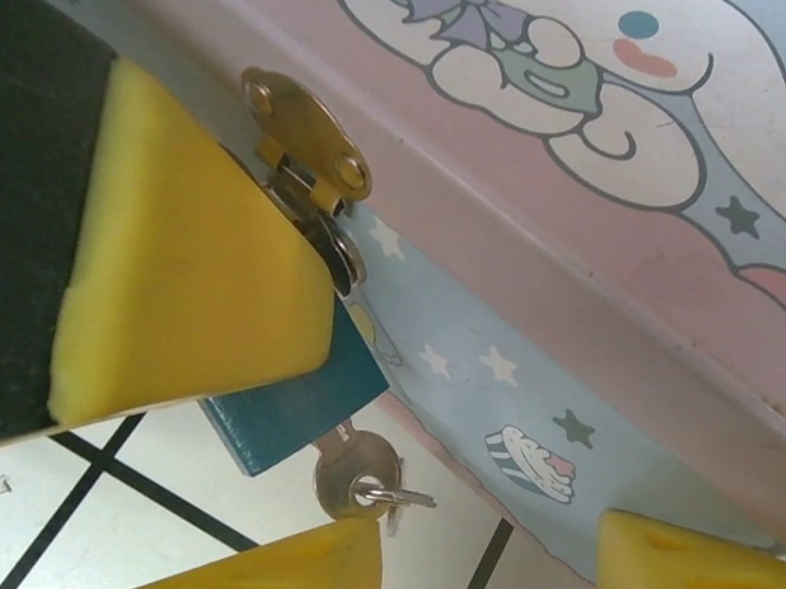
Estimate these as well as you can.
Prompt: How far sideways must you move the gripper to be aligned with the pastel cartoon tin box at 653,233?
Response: Should be 0.8 in to the right.

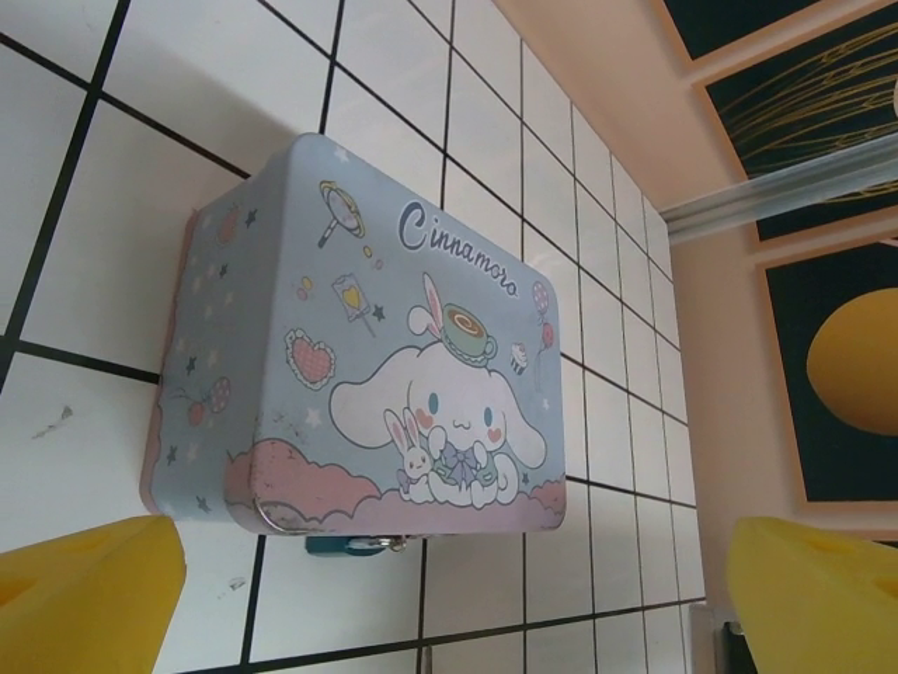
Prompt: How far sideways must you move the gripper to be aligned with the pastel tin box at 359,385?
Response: Should be 1.2 in to the left.

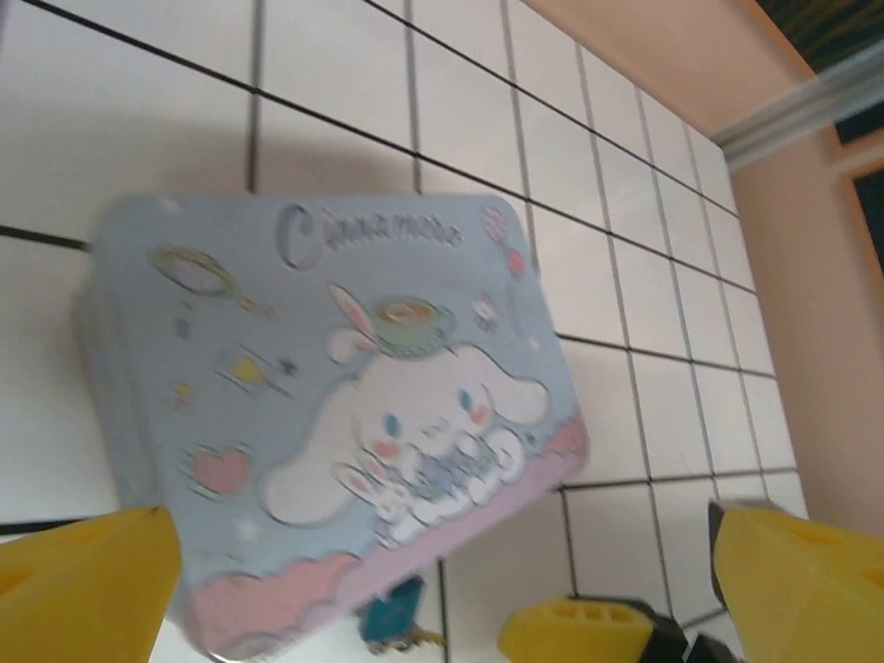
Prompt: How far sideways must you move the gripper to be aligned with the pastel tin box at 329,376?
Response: Should be 1.4 in to the left.

